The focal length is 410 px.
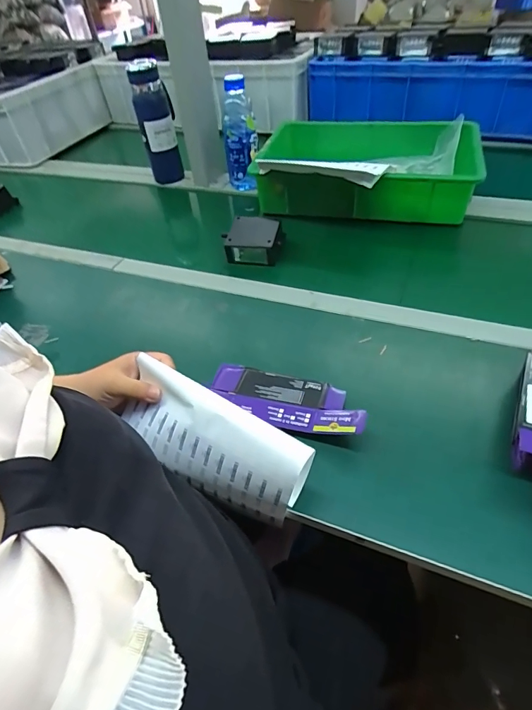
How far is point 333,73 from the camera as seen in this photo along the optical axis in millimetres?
1046

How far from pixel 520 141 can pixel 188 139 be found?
781 millimetres

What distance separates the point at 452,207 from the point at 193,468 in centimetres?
62.1

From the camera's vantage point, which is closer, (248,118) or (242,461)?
(242,461)

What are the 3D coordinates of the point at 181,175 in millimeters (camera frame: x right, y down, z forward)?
(-207, -441, 1000)

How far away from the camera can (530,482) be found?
1.293 feet

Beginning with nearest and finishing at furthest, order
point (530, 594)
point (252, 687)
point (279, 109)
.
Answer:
1. point (252, 687)
2. point (530, 594)
3. point (279, 109)

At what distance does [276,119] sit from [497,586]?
1.21 metres

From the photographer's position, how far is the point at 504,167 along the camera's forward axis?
999mm

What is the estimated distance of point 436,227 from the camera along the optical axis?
2.458 feet

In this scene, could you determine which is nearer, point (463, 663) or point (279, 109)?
point (463, 663)

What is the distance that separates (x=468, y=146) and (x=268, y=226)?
19.93 inches

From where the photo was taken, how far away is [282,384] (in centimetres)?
49.4

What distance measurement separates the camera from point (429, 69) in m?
0.94

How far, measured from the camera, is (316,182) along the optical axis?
2.345ft

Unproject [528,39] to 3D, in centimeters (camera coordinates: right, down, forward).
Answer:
(59.0, -70.7, 91.4)

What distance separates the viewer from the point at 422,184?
0.69 m

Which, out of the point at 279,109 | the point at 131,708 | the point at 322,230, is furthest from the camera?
the point at 279,109

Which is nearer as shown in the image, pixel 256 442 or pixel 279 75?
pixel 256 442

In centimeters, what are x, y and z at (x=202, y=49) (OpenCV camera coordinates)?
(-13.6, -65.1, 86.7)

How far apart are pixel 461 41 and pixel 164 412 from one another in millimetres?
1107

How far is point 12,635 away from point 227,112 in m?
0.90

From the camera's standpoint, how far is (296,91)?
1116 mm
